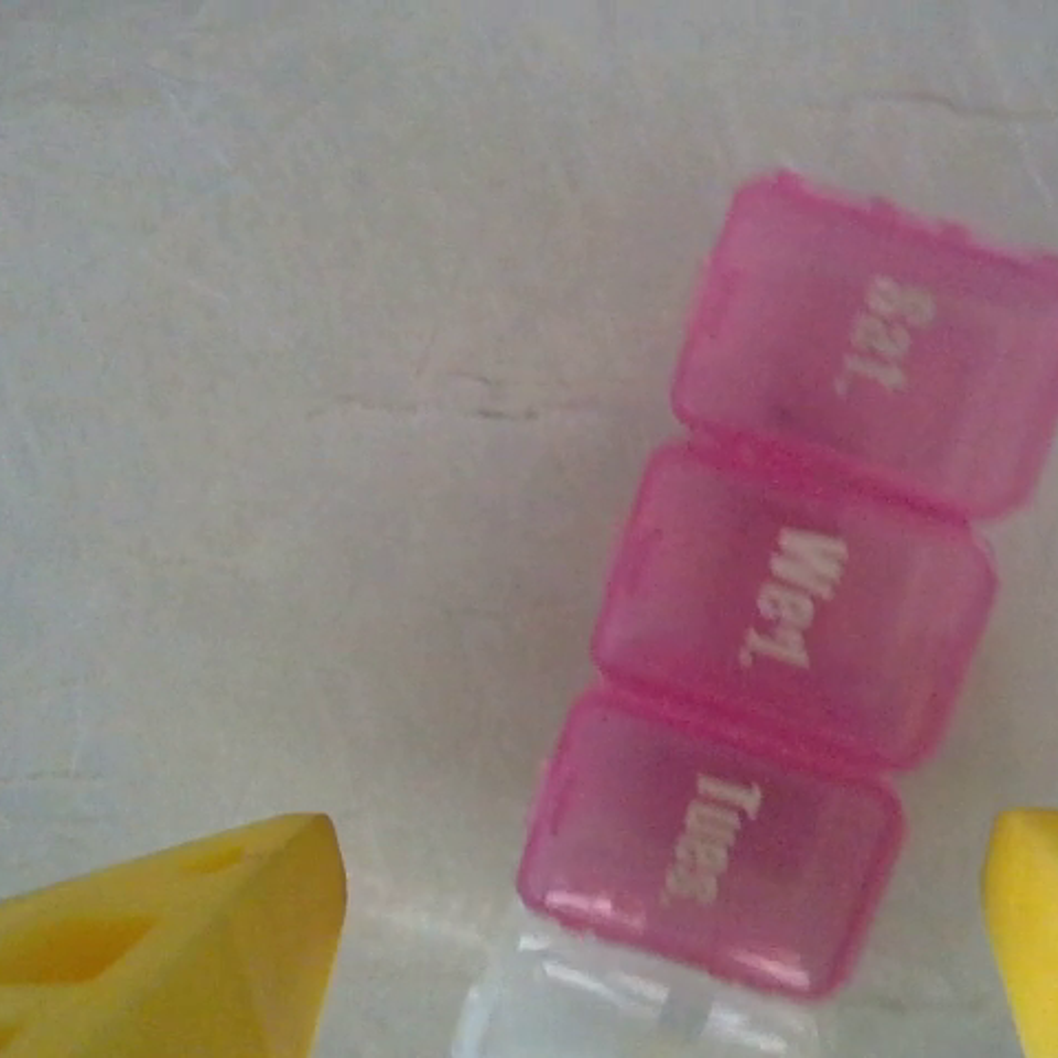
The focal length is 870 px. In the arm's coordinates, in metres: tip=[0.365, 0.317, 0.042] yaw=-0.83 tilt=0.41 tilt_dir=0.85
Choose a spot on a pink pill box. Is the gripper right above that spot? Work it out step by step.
Pink pill box: pixel (799, 596)
Where the gripper would land: (659, 846)
Offset right in the image: about 0.015 m
Offset up in the image: about 0.028 m
Image right, in the arm's axes = (cos(yaw), sin(yaw)) = (cos(-0.83), sin(-0.83)) = (0.675, -0.738)
Image up, in the arm's axes = (-sin(yaw), cos(yaw)) = (0.738, 0.675)
Move = offset right * image right + offset up * image up = 0.015 * (0.675, -0.738) + 0.028 * (0.738, 0.675) = (0.031, 0.008) m
Goal = tip + move = (0.365, 0.317) + (0.031, 0.008) = (0.396, 0.325) m
Length of the move = sqrt(0.031^2 + 0.008^2) = 0.032 m
Lined up (within 0.02 m)? 0.032 >= 0.02, so no
